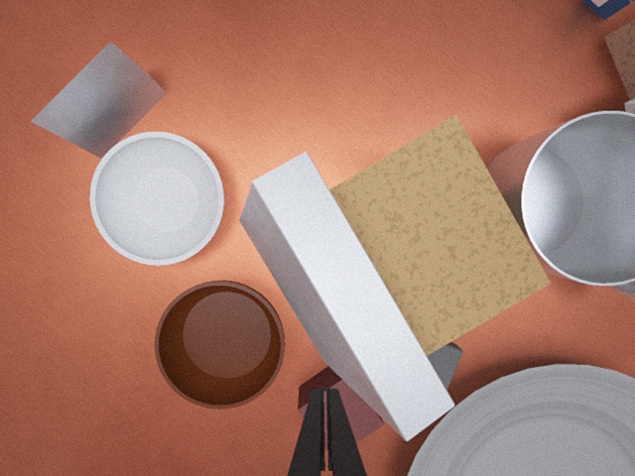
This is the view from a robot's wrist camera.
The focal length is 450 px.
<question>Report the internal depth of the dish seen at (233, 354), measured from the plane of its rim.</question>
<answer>Around 2 cm</answer>
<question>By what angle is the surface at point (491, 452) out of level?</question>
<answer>Around 0 degrees</answer>
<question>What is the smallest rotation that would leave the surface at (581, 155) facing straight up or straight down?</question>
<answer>Around 84 degrees</answer>
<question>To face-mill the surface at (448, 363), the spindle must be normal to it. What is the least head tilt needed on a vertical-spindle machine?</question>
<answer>Around 0 degrees</answer>
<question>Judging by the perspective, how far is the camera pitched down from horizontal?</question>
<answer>Around 87 degrees</answer>
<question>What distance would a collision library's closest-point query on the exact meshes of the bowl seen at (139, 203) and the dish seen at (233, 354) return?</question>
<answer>Around 2 cm</answer>
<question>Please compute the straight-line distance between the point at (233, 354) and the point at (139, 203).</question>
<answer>Around 12 cm</answer>
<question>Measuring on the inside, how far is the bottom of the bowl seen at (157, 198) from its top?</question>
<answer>Around 2 cm</answer>
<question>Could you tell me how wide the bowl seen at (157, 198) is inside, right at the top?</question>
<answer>Around 7 cm</answer>
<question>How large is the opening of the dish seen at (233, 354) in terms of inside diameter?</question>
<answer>Around 7 cm</answer>
